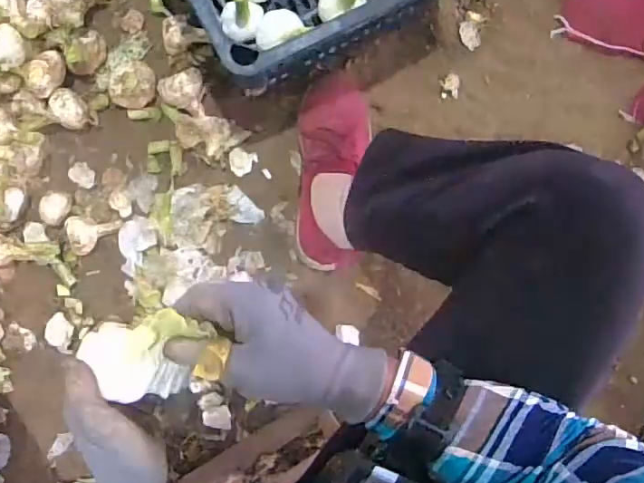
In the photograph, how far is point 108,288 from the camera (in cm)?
70.1

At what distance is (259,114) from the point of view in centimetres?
68.8

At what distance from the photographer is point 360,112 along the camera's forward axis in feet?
2.233

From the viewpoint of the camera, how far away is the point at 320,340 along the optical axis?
0.356m

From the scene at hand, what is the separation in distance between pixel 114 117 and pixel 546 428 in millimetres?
595

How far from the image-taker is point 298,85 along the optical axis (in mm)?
688

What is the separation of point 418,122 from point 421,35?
0.115 metres

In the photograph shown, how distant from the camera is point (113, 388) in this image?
349mm

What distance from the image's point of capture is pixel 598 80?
2.494 feet

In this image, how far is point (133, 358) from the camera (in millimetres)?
349

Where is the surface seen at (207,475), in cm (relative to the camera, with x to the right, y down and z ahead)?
(-13.5, 32.2, 70.4)

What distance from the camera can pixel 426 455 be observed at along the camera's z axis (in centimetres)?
35.9

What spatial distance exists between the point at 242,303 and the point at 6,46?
17.00 inches

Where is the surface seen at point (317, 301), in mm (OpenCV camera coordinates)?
(-4, 77, 727)

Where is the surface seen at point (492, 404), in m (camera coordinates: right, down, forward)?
(0.123, 0.114, 0.366)

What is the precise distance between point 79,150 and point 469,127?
0.520 metres
